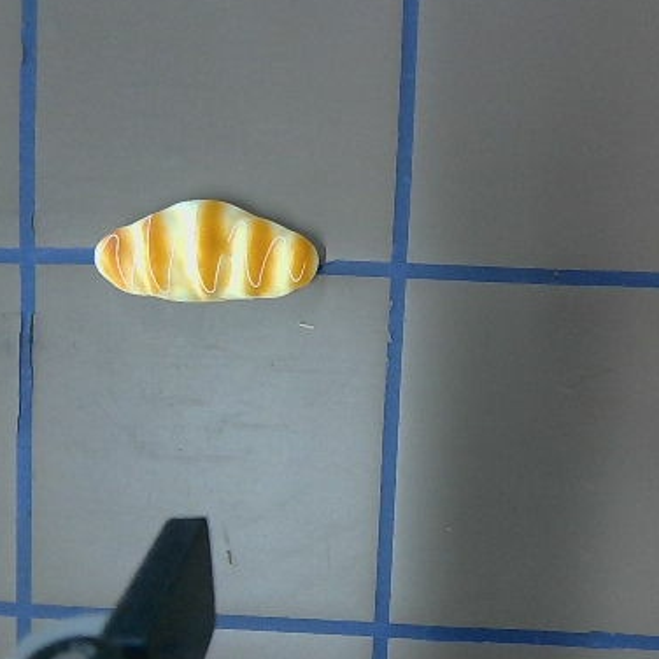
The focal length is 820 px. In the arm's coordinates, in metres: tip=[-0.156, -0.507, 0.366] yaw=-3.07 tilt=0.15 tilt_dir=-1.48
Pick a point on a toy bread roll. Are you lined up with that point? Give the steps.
Toy bread roll: pixel (207, 253)
Spot straight below the gripper: (432, 365)
Gap right in the picture ≈ -0.128 m
Gap up in the picture ≈ 0.069 m
Picture right, in the arm's axes = (cos(yaw), sin(yaw)) = (cos(-3.07), sin(-3.07)) = (-0.997, -0.072)
Picture up, in the arm's axes = (-sin(yaw), cos(yaw)) = (0.072, -0.997)
Move = gap right · picture right + gap up · picture up = -0.128 · (-0.997, -0.072) + 0.069 · (0.072, -0.997) = (0.133, -0.060) m
New position = tip + move = (-0.156, -0.507) + (0.133, -0.060) = (-0.023, -0.567) m
Length of the move = √(0.133² + (-0.060)²) = 0.146 m
Lined up (within 0.02 m)? 0.146 ≥ 0.02, so no
